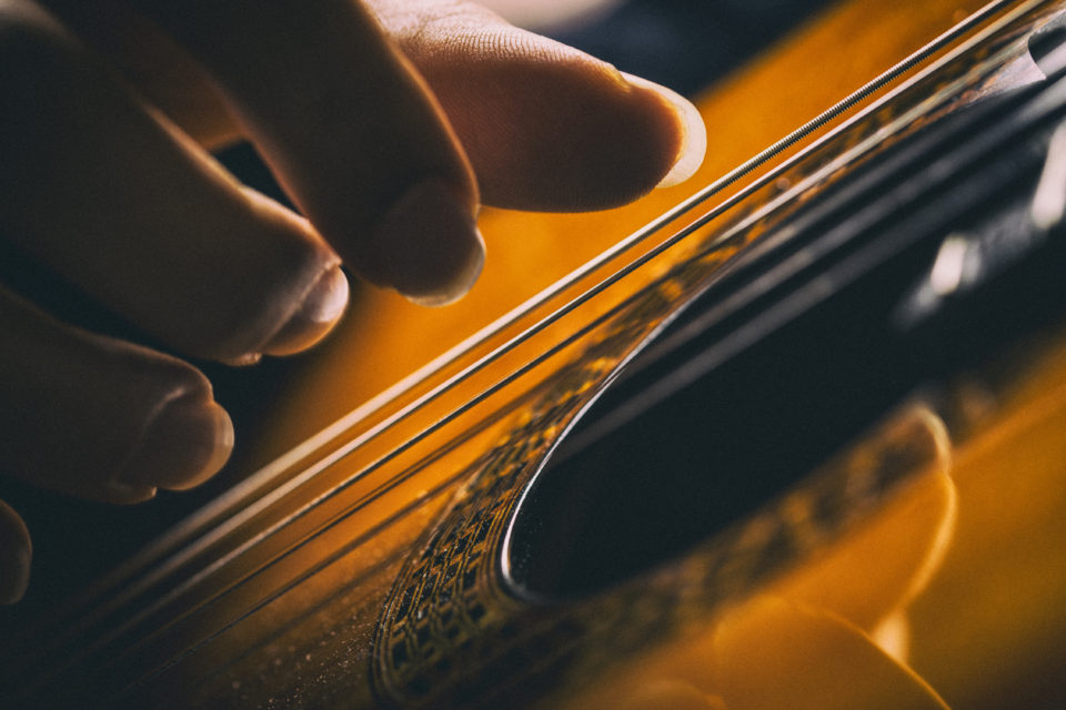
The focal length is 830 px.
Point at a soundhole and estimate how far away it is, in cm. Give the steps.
Location: (695, 448)
Edges: (502, 565), (885, 332)
Span in the image = √((885 − 502)² + (565 − 332)²) = 448 px
True span ≈ 6.0 cm
Distance from the camera = focal length × true span ÷ span in the image = 830 × 6.0 ÷ 448 = 11.1 cm
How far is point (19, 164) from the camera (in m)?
0.076
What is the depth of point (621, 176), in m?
0.093
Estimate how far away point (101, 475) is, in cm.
9.2
